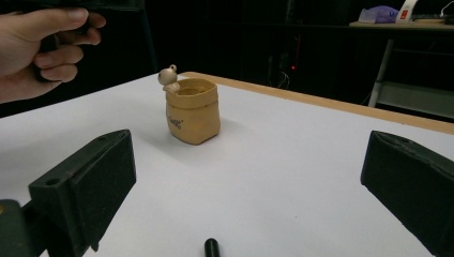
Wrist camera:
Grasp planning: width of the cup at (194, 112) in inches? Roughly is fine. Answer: 3 inches
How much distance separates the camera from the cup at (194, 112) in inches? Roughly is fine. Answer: 12 inches
